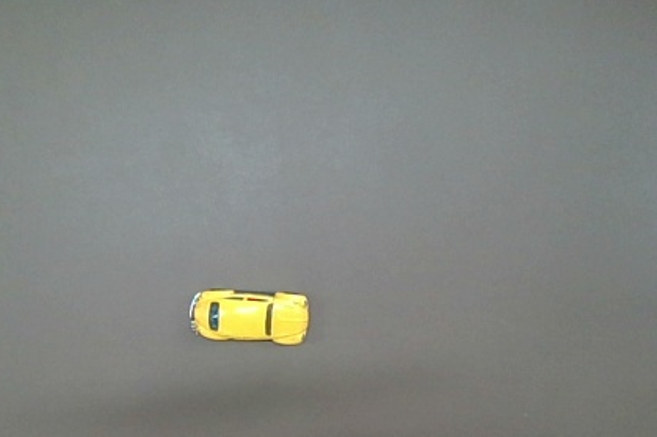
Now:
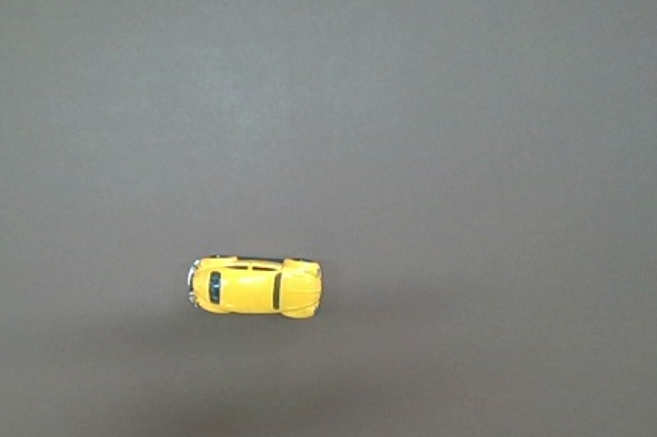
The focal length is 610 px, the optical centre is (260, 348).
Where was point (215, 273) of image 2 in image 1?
[214, 303]
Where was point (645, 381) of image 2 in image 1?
[603, 405]
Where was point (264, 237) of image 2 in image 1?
[258, 274]
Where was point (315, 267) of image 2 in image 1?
[303, 299]
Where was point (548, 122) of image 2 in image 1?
[504, 176]
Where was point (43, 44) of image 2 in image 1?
[69, 108]
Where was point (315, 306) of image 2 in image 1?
[303, 333]
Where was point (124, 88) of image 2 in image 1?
[137, 145]
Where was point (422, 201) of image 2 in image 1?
[397, 242]
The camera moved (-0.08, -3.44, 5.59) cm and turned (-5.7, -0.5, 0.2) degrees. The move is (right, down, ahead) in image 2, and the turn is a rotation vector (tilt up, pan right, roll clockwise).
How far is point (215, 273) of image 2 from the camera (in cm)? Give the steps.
Same point in image 1: (214, 303)
Lens distortion: small
With the camera's turn undone = (214, 303) rotated by (5.7, 0.5, -0.2) degrees = (219, 242)
Parallax in y = 242 − 273 = -31 px
Pixels from centre = 242 − 348 = -106 px
Depth = (focal length × move down − pixels from centre × move ahead) ÷ parallax = (610 × (-3.44) − (-106) × 5.59) ÷ (-31) = (-2098.4 − (-592.54)) ÷ (-31) = -1505.86 ÷ (-31) = 48.6 cm
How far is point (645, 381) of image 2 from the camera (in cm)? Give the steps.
Same point in image 1: (603, 405)
Lens distortion: small
With the camera's turn undone = (603, 405) rotated by (5.7, 0.5, -0.2) degrees = (609, 343)
Parallax in y = 343 − 381 = -38 px
Pixels from centre = 343 − 348 = -5 px
Depth = (focal length × move down − pixels from centre × move ahead) ÷ parallax = (610 × (-3.44) − (-5) × 5.59) ÷ (-38) = (-2098.4 − (-27.95)) ÷ (-38) = -2070.45 ÷ (-38) = 54.5 cm
